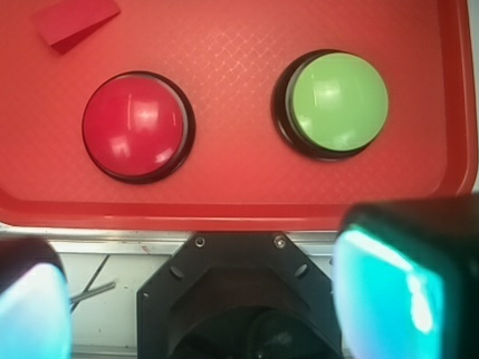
Prompt: To grasp the red button, what opening width is needed in millimeters?
Response: 83mm

Prompt: In the actual world, the tray seen at (223, 201) is how far from the cube seen at (75, 17) in millimeters?
Response: 190mm

Prompt: In this picture, how far from the camera is the tray in millimeters?
Response: 292mm

